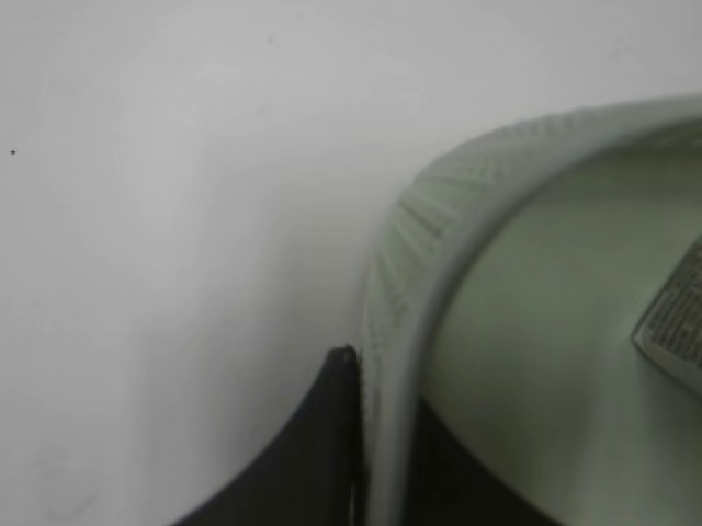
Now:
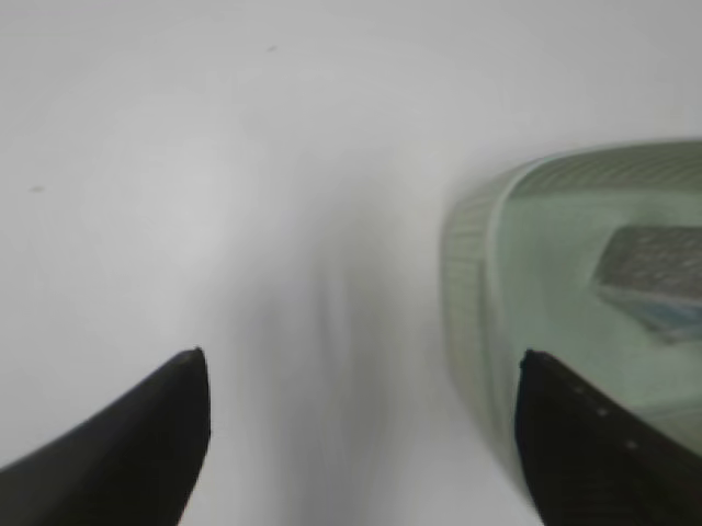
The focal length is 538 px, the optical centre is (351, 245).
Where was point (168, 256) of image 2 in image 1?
out of view
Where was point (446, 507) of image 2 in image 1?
[436, 33]
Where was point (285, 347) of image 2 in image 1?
out of view
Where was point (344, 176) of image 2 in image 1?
out of view
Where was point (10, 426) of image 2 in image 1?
out of view
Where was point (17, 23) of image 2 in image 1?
out of view
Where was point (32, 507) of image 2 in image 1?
on the gripper
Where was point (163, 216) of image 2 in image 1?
out of view
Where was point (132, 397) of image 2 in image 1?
on the gripper
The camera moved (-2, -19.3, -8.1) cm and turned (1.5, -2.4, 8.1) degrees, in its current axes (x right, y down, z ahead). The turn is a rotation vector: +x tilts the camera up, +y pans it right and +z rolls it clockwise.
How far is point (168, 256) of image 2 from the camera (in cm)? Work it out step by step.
Match in image 1: out of view, so can't triangulate
Depth ≈ 23.5 cm
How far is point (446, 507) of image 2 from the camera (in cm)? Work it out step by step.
Match in image 1: (436, 33)
Lens distortion: small
Corrected for the turn = (436, 33) rotated by (-1.5, 2.4, -8.1) degrees = (428, 36)
Parallax in y = 36 - 507 = -471 px
Pixels from centre = 36 - 245 = -209 px
Depth = (focal length · move down - pixels from centre · move ahead) / parallax = (538 · (-19.3) - (-209) · (-8.1)) / (-471) = (-10383.4 - 1692.9) / (-471) = -12076.3 / (-471) = 25.6 cm
